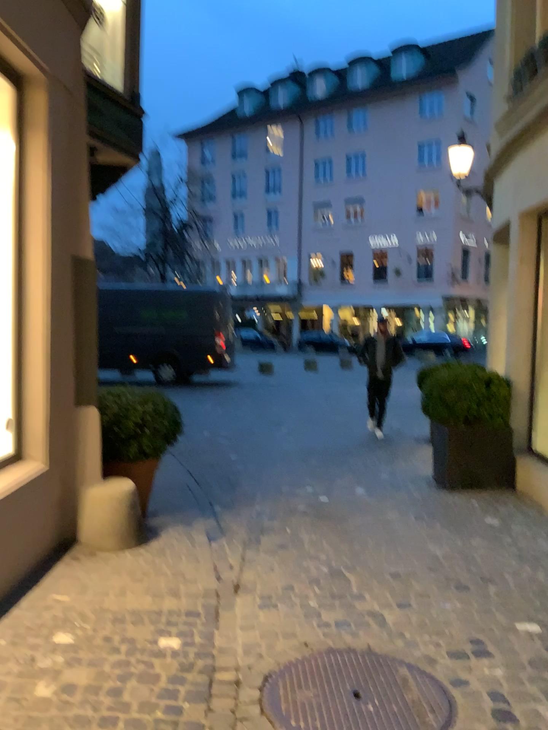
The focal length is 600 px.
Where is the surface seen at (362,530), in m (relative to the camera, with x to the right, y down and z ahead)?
(0.64, 1.24, 4.31)

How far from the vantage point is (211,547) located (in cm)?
398

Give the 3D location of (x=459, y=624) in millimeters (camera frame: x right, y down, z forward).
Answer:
(890, 1277, 2881)

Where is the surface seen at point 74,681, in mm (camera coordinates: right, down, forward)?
(-774, 1265, 2352)

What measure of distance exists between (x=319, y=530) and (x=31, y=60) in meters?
3.46

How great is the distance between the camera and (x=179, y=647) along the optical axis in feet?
8.69

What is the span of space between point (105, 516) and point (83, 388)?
2.78ft

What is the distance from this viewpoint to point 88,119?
4.30 meters

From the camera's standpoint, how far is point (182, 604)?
121 inches

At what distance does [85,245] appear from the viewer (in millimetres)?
3998

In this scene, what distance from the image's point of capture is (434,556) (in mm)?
3801

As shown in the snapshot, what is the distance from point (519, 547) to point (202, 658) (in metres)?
2.35

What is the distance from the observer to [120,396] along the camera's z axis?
4.64m

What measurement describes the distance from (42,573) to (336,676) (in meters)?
1.90

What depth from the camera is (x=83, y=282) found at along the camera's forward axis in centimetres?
397

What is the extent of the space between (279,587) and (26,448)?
172cm

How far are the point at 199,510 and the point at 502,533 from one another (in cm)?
224

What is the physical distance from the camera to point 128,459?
14.5 ft
